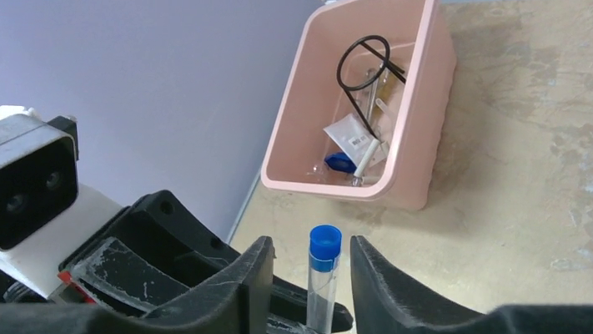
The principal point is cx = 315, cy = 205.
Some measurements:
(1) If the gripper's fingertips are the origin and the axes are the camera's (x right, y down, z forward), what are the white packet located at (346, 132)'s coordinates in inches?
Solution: 2.0, -5.1, 16.4
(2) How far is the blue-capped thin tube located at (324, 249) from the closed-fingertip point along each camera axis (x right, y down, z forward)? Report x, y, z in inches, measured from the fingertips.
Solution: 0.2, 0.0, -0.5
